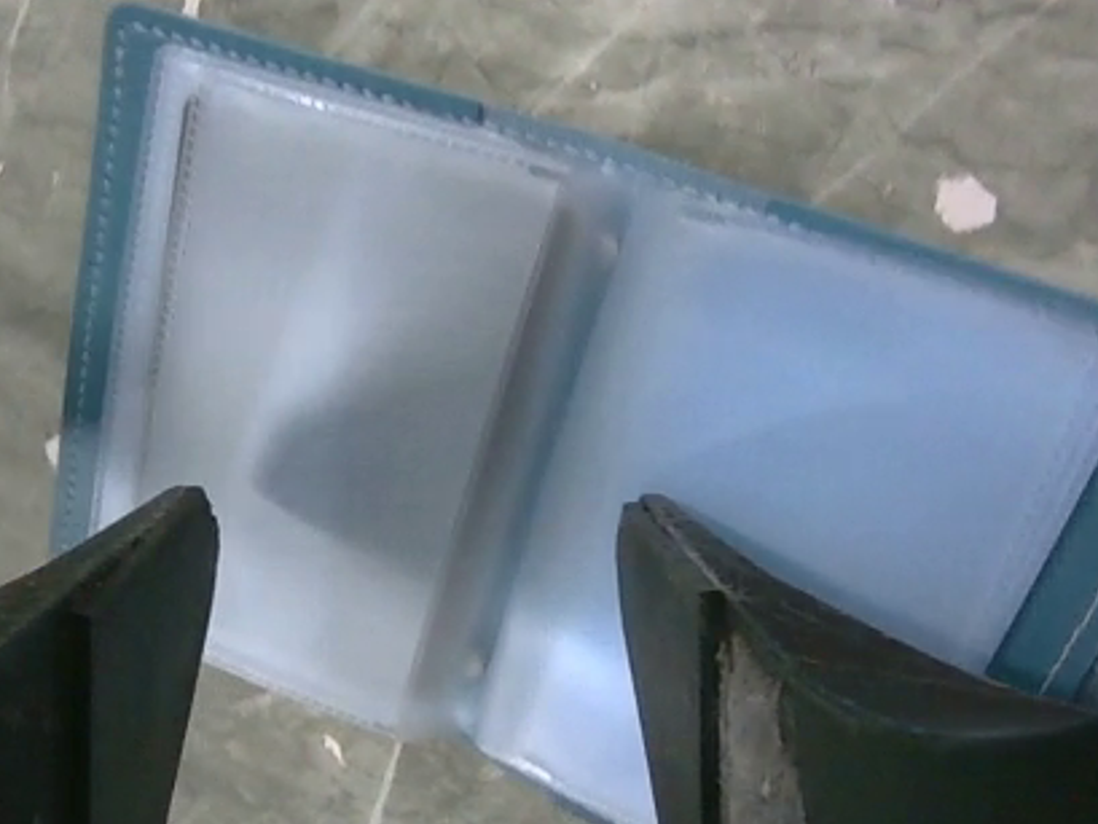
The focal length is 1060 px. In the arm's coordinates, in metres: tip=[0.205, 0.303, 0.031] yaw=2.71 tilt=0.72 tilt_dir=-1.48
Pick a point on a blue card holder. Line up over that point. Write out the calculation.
Blue card holder: pixel (425, 326)
Going straight down, the gripper lands at: (453, 489)
Offset right in the picture ≈ -0.005 m
Offset up in the picture ≈ 0.024 m
Picture right, in the arm's axes = (cos(yaw), sin(yaw)) = (cos(2.71), sin(2.71)) = (-0.908, 0.418)
Picture up, in the arm's axes = (-sin(yaw), cos(yaw)) = (-0.418, -0.908)
Move = offset right * picture right + offset up * picture up = -0.005 * (-0.908, 0.418) + 0.024 * (-0.418, -0.908) = (-0.005, -0.024) m
Target = tip + move = (0.205, 0.303) + (-0.005, -0.024) = (0.200, 0.279) m
Distance to move = sqrt((-0.005)^2 + (-0.024)^2) = 0.025 m
Lined up before the move (within 0.02 m)? 0.025 >= 0.02, so no
